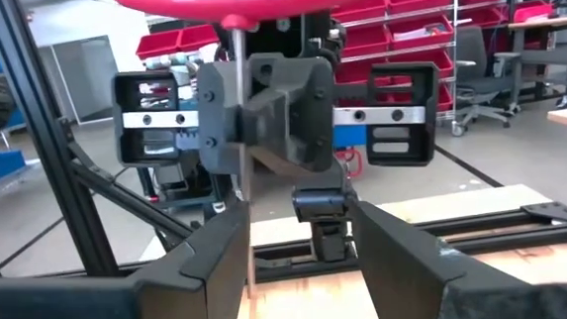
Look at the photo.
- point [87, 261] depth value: 0.47 metres
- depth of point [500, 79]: 3.23 metres
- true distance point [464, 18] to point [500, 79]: 0.74 metres
